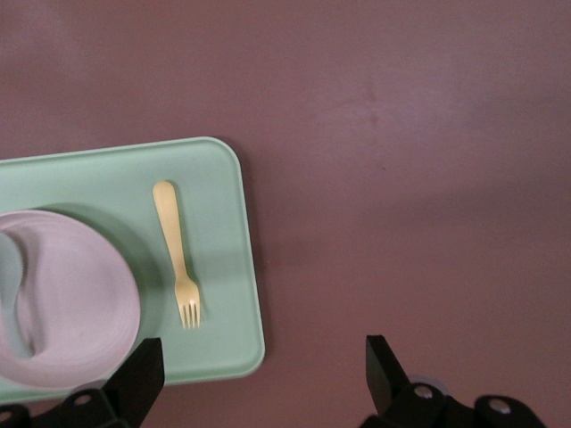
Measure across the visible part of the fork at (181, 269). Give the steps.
Physical span ≈ 16.3 cm
Edge pixels: (162, 181), (194, 327)
Span in the image = √((194 - 162)² + (327 - 181)²) = 149 px
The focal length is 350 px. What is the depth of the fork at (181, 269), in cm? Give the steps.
Distance = focal length · physical span / span in the image = 350 · 16.3 / 149 = 38.3 cm
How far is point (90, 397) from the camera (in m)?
0.104
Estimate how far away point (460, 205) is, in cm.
36.7
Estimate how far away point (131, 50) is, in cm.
33.0
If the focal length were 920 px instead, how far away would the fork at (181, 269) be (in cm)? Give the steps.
Distance = focal length · physical span / span in the image = 920 · 16.3 / 149 = 100.6 cm
